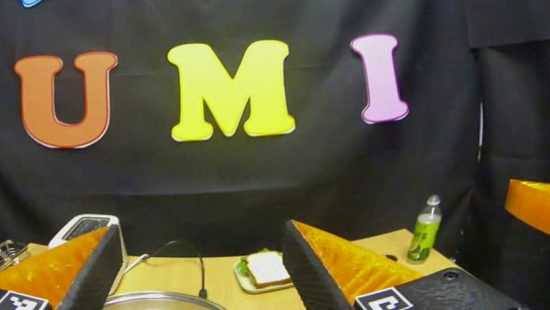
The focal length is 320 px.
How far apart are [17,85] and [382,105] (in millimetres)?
1106

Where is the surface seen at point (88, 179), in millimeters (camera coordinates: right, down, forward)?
(-516, 102, 786)

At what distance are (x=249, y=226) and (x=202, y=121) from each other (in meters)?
0.382

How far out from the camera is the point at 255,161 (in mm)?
903

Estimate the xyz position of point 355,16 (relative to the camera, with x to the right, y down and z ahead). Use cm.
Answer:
(27.1, -46.6, 88.2)

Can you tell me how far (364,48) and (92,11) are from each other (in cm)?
82.0

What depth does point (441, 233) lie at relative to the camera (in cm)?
97.7

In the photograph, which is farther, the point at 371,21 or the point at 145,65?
the point at 371,21

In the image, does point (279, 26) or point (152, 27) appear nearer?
point (152, 27)

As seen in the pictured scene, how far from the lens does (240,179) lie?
0.901 m

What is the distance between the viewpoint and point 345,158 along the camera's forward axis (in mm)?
961

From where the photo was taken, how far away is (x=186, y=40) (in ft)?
2.597

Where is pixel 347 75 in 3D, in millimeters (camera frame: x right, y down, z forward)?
(226, -260, 915)

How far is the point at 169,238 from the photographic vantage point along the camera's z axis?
2.881 ft

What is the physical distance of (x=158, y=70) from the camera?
2.590 ft

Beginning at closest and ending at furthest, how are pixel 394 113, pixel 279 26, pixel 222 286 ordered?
pixel 222 286
pixel 279 26
pixel 394 113

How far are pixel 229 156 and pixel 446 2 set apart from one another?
935 mm

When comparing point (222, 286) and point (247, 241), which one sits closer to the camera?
point (222, 286)

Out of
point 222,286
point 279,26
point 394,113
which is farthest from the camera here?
point 394,113

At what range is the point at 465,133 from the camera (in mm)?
952

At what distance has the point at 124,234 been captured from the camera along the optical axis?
2.751 feet

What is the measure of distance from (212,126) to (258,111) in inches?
5.41

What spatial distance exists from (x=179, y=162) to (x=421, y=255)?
2.301 feet
